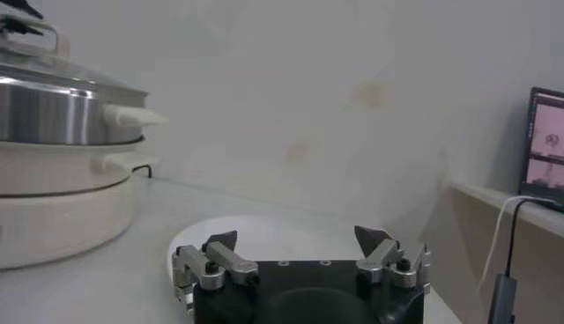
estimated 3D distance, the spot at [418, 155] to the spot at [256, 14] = 52 cm
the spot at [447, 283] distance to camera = 77 cm
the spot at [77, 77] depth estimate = 32 cm
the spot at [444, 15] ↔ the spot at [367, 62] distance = 21 cm
